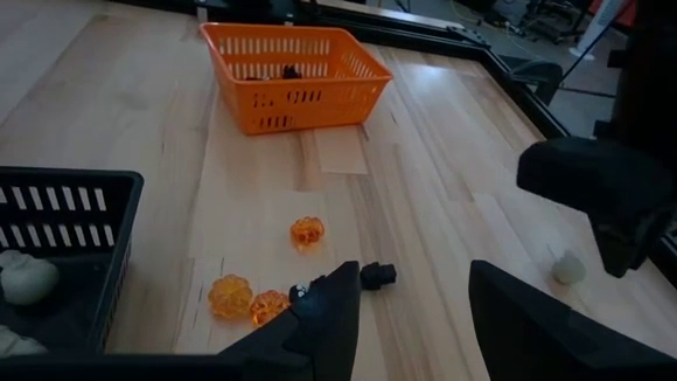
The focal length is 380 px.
If I flick the orange ball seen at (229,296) sideways toward whichever left-or-right border of the image is farthest, does it go right or left?
right
If air were blown at the orange ball from the outside inward toward the photo's middle, which way would the orange ball be pushed, right or left?
right
